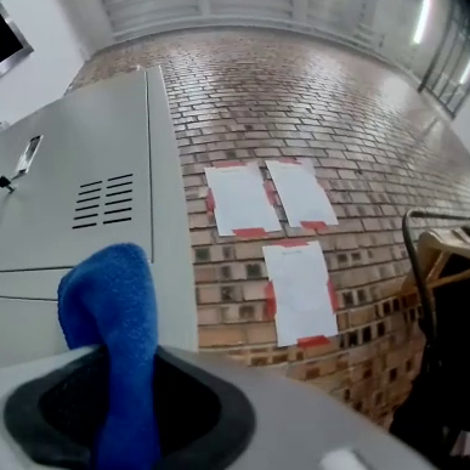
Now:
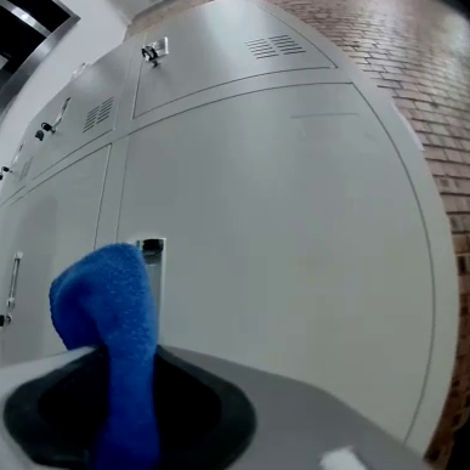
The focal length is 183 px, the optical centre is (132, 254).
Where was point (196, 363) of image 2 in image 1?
on the gripper
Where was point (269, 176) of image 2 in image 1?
hidden
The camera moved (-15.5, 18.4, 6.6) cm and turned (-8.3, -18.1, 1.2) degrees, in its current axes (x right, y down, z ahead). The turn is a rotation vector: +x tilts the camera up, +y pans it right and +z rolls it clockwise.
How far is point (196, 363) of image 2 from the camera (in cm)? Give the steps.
In image 1: it moves with the camera, so can't triangulate
Depth by eye ≈ 7.6 cm
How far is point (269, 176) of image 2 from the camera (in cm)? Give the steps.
In image 1: hidden, so can't triangulate
Depth by eye ≈ 11.8 cm
